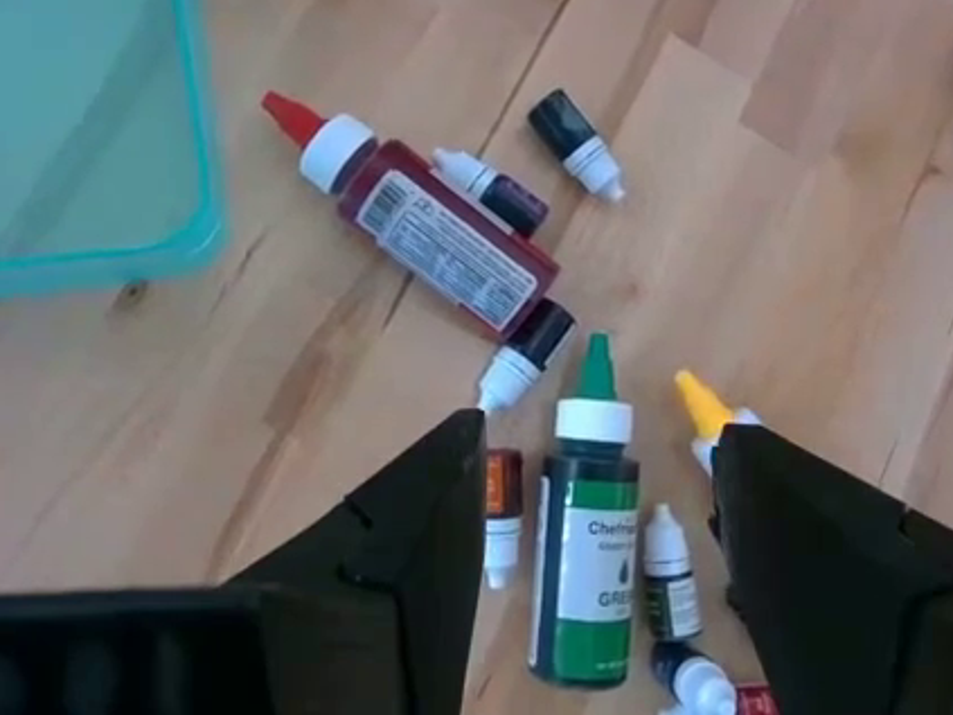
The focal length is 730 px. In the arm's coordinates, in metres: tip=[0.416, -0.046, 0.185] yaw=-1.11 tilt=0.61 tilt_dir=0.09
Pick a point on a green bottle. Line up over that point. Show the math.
Green bottle: at (577, 657)
Spot straight below the gripper: (457, 465)
Offset right in the image ~ 0.037 m
Offset up in the image ~ -0.063 m
Image right, in the arm's axes = (cos(yaw), sin(yaw)) = (cos(-1.11), sin(-1.11)) = (0.445, -0.896)
Image up, in the arm's axes = (-sin(yaw), cos(yaw)) = (0.896, 0.445)
Move = offset right * image right + offset up * image up = 0.037 * (0.445, -0.896) + (-0.063) * (0.896, 0.445) = (-0.040, -0.061) m
Target = tip + move = (0.416, -0.046) + (-0.040, -0.061) = (0.376, -0.107) m
Length of the move = sqrt((-0.040)**2 + (-0.061)**2) = 0.073 m
Lined up already (within 0.02 m)? 0.073 >= 0.02, so no
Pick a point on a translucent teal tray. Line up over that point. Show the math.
Translucent teal tray: at (19, 179)
Spot straight below the gripper: (457, 465)
Offset right in the image ~ -0.158 m
Offset up in the image ~ 0.097 m
Image right, in the arm's axes = (cos(yaw), sin(yaw)) = (cos(-1.11), sin(-1.11)) = (0.445, -0.896)
Image up, in the arm's axes = (-sin(yaw), cos(yaw)) = (0.896, 0.445)
Move = offset right * image right + offset up * image up = -0.158 * (0.445, -0.896) + 0.097 * (0.896, 0.445) = (0.017, 0.185) m
Target = tip + move = (0.416, -0.046) + (0.017, 0.185) = (0.433, 0.139) m
Length of the move = sqrt(0.017**2 + 0.185**2) = 0.186 m
Lined up already (within 0.02 m)? 0.186 >= 0.02, so no
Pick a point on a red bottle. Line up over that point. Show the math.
Red bottle: at (442, 240)
Spot straight below the gripper: (457, 465)
Offset right in the image ~ -0.012 m
Offset up in the image ~ 0.074 m
Image right, in the arm's axes = (cos(yaw), sin(yaw)) = (cos(-1.11), sin(-1.11)) = (0.445, -0.896)
Image up, in the arm's axes = (-sin(yaw), cos(yaw)) = (0.896, 0.445)
Move = offset right * image right + offset up * image up = -0.012 * (0.445, -0.896) + 0.074 * (0.896, 0.445) = (0.061, 0.044) m
Target = tip + move = (0.416, -0.046) + (0.061, 0.044) = (0.477, -0.002) m
Length of the move = sqrt(0.061**2 + 0.044**2) = 0.075 m
Lined up already (within 0.02 m)? 0.075 >= 0.02, so no
